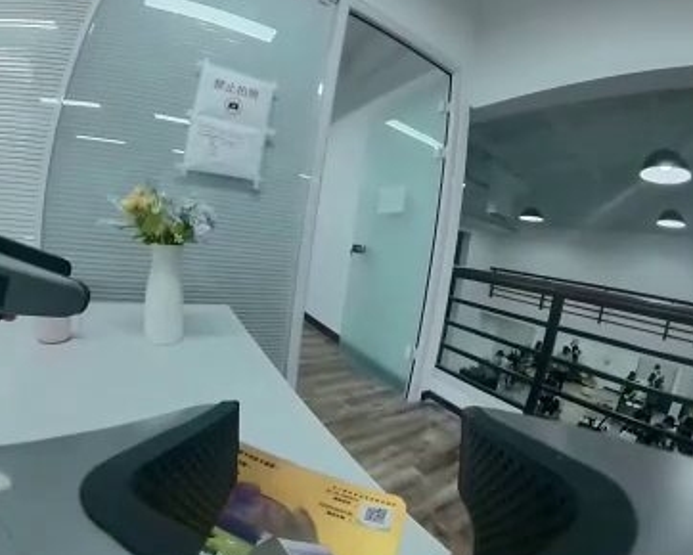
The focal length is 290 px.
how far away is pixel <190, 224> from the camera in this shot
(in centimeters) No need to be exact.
~56cm.

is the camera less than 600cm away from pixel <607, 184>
Yes.

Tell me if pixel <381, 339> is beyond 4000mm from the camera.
No.

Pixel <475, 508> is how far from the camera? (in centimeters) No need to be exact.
~7cm.

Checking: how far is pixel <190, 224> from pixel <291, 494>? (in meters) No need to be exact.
~0.53m.

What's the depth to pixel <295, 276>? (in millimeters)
~1304mm.

